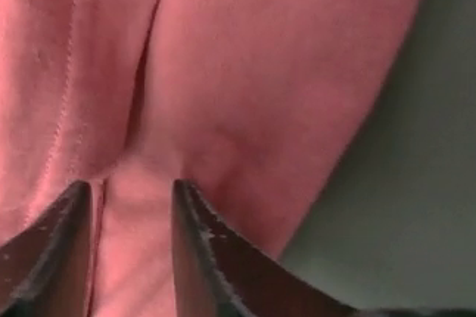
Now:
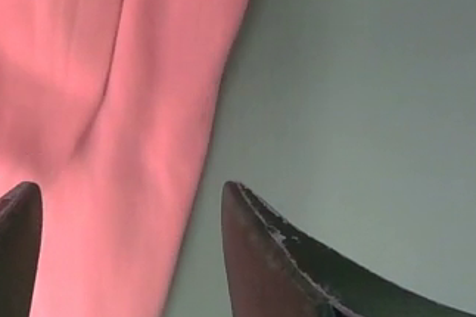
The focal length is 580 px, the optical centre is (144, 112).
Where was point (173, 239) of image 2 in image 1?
out of view
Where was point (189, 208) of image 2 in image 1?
out of view
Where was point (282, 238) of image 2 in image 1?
on the gripper
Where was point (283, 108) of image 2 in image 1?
out of view
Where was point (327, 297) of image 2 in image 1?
on the gripper
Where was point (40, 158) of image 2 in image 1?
out of view
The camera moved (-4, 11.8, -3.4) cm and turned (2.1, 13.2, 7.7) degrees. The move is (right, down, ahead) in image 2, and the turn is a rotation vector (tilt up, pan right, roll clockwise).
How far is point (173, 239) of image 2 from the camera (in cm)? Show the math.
In image 1: out of view, so can't triangulate
Estimated depth ≈ 22.5 cm
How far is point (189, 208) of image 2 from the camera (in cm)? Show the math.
In image 1: out of view, so can't triangulate
Estimated depth ≈ 22.1 cm
